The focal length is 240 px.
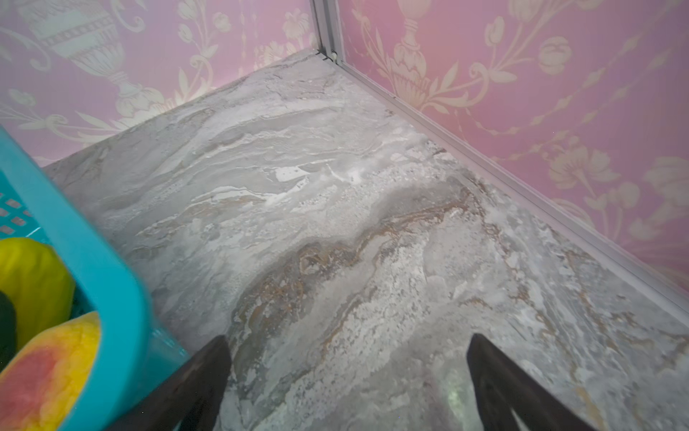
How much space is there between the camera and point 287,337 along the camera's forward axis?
158mm

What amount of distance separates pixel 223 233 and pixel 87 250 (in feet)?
0.35

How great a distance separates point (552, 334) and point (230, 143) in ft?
1.13

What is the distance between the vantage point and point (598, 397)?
0.13 m

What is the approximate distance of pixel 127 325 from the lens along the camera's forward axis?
87 mm

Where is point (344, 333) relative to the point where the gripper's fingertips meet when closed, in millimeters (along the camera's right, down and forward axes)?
(0, 22, 60)

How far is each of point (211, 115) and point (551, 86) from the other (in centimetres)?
39.9

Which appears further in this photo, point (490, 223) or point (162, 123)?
point (162, 123)

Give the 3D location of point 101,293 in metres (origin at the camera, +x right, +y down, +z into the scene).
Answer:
(-0.096, 0.030, 0.095)

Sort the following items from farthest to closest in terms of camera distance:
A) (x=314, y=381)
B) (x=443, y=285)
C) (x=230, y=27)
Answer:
(x=230, y=27)
(x=443, y=285)
(x=314, y=381)

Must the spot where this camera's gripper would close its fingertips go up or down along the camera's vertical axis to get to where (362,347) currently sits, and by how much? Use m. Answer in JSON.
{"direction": "down", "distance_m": 0.028}

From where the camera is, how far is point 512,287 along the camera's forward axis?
0.16 m

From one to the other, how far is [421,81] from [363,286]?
28.1 cm

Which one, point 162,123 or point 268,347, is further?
point 162,123

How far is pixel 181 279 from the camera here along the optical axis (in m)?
0.19

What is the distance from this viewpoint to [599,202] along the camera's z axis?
207 millimetres

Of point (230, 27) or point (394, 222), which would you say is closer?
point (394, 222)

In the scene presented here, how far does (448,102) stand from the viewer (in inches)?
11.94

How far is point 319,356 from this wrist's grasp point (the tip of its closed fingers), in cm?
6.5

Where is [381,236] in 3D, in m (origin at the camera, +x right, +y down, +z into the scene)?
(0.030, 0.018, 0.196)

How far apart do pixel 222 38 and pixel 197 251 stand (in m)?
0.36

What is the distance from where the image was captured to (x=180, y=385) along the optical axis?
0.07 metres

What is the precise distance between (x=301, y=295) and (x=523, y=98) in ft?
0.83

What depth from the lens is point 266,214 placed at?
22.4cm

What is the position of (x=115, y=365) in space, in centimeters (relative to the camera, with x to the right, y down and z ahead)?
(-7.4, 4.6, 7.8)

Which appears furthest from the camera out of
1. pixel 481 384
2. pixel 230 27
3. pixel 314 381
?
pixel 230 27

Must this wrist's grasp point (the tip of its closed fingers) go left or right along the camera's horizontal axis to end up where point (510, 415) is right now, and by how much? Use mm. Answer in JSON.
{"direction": "right", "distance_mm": 52}
